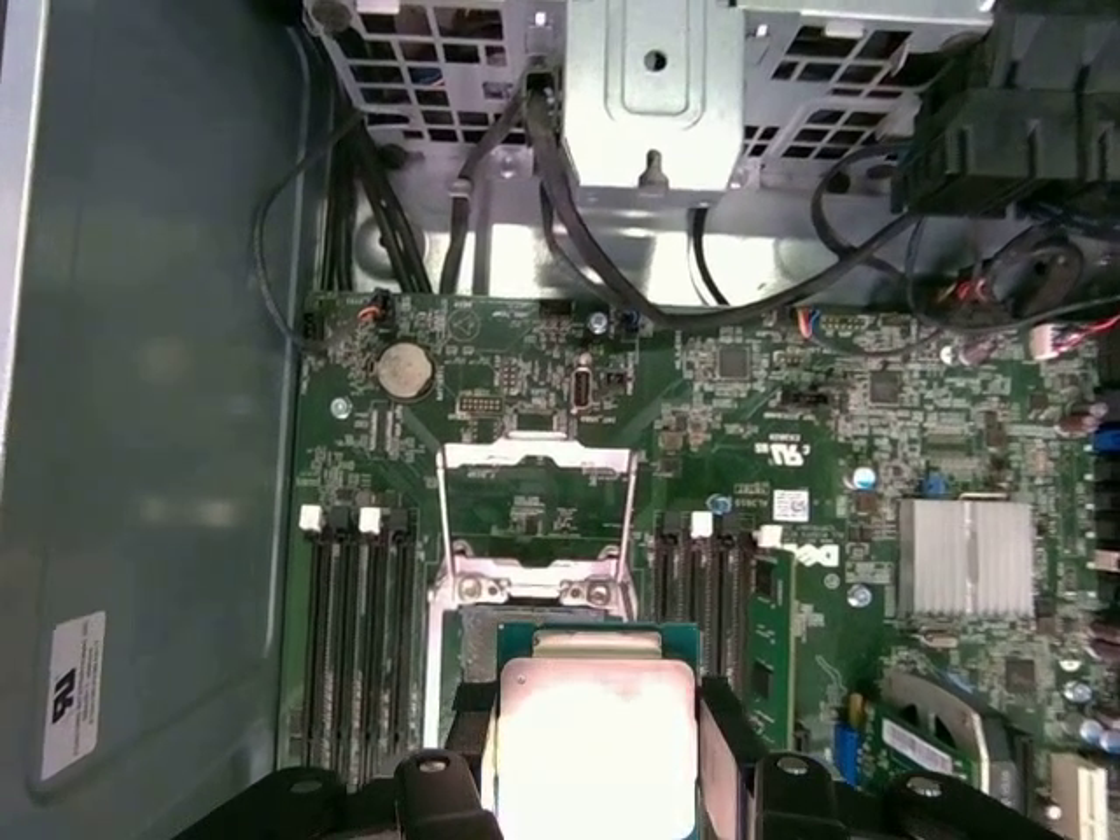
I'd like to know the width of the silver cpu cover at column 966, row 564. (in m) 0.048 metres
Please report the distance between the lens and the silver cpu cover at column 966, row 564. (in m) 0.249 metres
